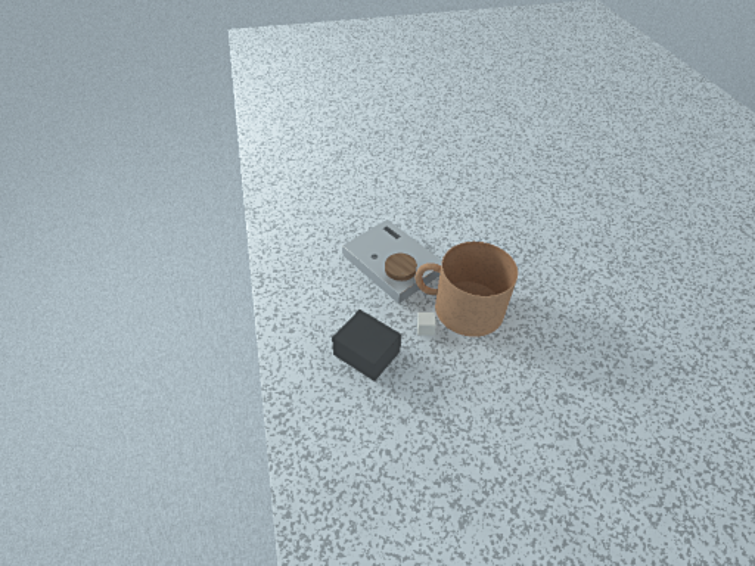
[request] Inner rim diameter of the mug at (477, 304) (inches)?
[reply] 3.8 inches
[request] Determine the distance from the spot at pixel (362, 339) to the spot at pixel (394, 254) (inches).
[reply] 6.5 inches
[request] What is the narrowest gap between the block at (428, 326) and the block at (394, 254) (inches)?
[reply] 1.6 inches
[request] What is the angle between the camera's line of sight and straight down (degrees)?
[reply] 41 degrees
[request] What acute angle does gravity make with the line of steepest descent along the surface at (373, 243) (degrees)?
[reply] 90 degrees
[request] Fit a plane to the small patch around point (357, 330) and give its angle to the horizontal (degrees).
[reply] 0 degrees
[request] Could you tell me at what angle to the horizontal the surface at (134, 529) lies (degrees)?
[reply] 0 degrees
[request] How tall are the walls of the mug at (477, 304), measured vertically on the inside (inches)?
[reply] 3.2 inches
